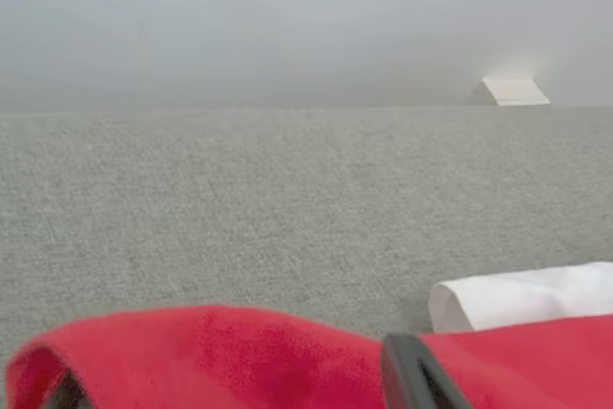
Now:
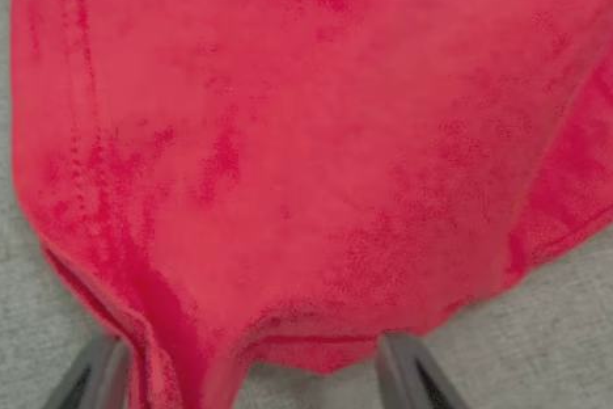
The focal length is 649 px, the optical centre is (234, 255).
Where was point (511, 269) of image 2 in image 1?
out of view
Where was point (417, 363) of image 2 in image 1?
on the gripper
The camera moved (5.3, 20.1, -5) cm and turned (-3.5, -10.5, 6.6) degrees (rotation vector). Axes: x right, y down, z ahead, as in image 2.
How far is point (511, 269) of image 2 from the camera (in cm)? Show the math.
Same point in image 1: out of view, so can't triangulate
Depth ≈ 13.9 cm
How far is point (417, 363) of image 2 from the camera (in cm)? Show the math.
Same point in image 1: it moves with the camera, so can't triangulate
Depth ≈ 9.3 cm
